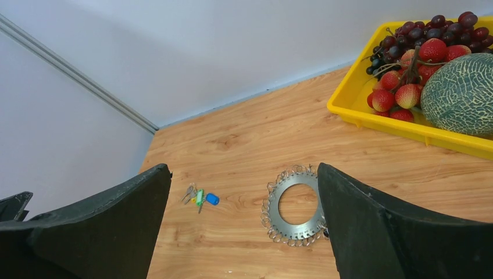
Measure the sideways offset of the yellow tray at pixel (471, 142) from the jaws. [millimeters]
Roughly 315 millimeters right.

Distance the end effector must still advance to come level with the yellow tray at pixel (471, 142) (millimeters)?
129 millimeters more.

